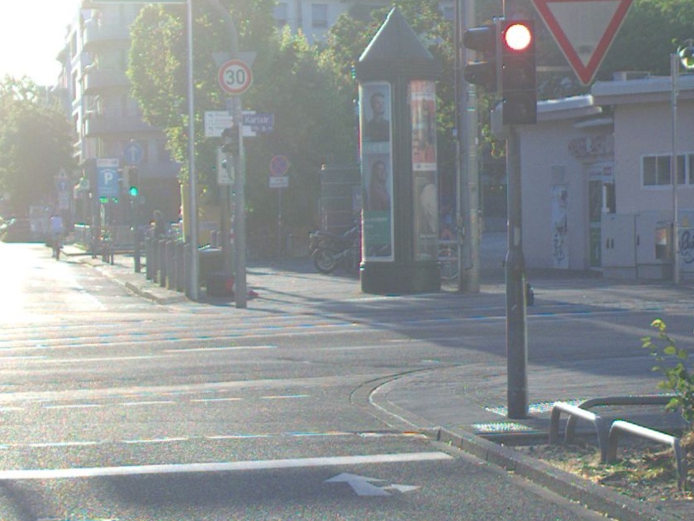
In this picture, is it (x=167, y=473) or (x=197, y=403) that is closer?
(x=167, y=473)

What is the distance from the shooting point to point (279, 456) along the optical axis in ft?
63.4

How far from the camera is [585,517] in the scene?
1537cm

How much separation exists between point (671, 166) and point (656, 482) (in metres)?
42.2

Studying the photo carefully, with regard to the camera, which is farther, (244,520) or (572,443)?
(572,443)

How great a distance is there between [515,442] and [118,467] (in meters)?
3.04

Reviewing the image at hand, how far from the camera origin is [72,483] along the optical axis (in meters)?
17.2

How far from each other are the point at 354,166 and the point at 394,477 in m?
56.6

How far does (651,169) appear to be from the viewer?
58693 millimetres

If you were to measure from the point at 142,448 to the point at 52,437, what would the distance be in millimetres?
1161

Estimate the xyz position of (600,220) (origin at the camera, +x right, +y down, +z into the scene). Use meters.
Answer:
(5.99, -0.93, 67.41)

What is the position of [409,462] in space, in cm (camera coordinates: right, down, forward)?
(41, 132, 1866)

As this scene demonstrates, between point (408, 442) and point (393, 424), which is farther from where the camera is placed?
point (393, 424)

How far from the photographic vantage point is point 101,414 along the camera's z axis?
2348 cm

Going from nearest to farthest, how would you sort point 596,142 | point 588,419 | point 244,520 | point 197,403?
point 244,520 → point 588,419 → point 197,403 → point 596,142

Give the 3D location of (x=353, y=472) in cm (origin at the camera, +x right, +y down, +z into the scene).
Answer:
(4, 133, 1798)

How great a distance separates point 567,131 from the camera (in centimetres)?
6910

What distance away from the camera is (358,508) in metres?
15.8

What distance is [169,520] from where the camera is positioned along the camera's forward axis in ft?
49.6

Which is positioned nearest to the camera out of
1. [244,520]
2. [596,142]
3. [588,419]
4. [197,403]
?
[244,520]

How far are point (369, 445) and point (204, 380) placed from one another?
8044 millimetres

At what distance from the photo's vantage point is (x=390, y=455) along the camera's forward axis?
63.5 feet

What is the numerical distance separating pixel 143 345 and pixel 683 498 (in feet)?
61.0
